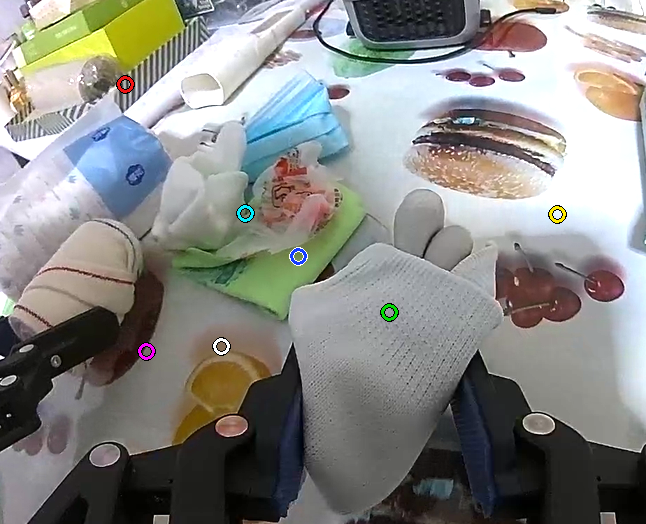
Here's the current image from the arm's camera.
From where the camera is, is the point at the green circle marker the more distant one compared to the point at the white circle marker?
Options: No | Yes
No
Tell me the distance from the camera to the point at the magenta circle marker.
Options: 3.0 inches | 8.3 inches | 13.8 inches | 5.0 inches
8.3 inches
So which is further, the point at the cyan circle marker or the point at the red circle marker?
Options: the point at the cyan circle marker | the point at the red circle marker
the point at the red circle marker
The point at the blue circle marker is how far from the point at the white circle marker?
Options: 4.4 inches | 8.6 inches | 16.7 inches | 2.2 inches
2.2 inches
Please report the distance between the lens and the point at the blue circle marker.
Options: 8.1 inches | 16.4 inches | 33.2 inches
8.1 inches
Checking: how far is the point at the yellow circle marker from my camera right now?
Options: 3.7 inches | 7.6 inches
7.6 inches
